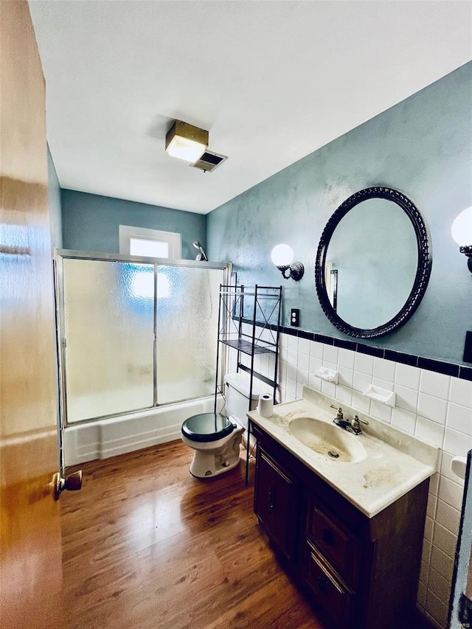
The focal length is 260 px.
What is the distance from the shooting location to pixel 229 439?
2.03 m

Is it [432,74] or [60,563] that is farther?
[432,74]

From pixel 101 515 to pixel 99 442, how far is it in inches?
26.1

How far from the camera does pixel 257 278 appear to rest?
2.27 m

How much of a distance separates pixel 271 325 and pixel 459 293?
47.9 inches

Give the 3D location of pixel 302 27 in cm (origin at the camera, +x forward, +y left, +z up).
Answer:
(90, -23, 100)

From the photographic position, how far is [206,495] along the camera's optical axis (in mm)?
1824

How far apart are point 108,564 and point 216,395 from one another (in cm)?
134

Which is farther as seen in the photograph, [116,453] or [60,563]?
[116,453]

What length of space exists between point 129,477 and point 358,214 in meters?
2.40

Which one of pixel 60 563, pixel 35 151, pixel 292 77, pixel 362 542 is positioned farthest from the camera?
pixel 292 77

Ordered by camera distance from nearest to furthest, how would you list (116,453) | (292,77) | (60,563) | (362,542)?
(60,563) < (362,542) < (292,77) < (116,453)

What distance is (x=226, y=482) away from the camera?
1946 millimetres

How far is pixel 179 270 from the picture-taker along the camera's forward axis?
2543mm

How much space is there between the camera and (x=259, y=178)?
2.13 metres

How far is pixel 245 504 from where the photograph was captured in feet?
5.77

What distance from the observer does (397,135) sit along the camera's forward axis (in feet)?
4.00

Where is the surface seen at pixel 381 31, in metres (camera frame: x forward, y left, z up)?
(0.90, -0.51, 0.99)

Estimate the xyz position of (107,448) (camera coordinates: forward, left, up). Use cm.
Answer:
(222, 110, -115)

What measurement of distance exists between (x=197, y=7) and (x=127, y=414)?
2616mm

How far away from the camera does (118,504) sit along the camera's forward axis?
174cm

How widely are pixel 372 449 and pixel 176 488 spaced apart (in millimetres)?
1410
